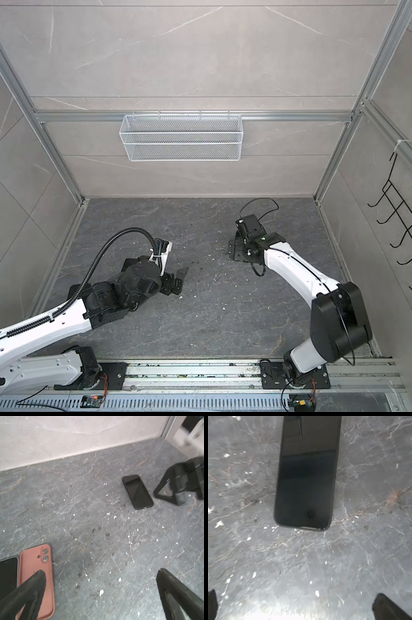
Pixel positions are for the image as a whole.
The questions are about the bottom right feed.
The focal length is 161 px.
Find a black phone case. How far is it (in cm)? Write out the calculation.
Pixel: (307, 466)
Opposite edges: (278, 463), (336, 468)
Span in the image = √((336 − 278)² + (468 − 463)²) = 58 px
True span ≈ 7.5 cm
Depth = focal length × true span / span in the image = 161 × 7.5 / 58 = 20.8 cm
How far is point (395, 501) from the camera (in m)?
0.203
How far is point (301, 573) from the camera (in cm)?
20.9
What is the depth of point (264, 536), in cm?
21.7
